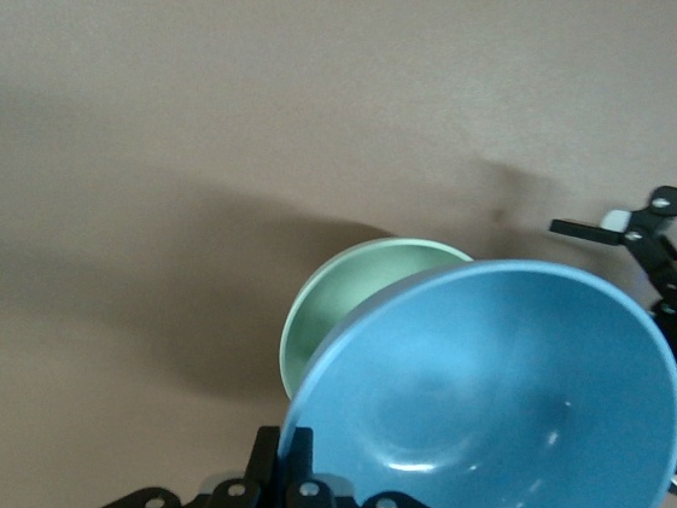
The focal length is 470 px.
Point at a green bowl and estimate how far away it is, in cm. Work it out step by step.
Location: (371, 266)
Opposite edges: (278, 353), (426, 240)
Size in the image = √((426 − 278)² + (353 − 240)²) = 186 px
Actual size ≈ 9.7 cm
Distance = focal length × actual size ÷ size in the image = 470 × 9.7 ÷ 186 = 24.5 cm
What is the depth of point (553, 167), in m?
0.293
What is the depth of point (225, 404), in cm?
32.4
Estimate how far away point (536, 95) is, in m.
0.277
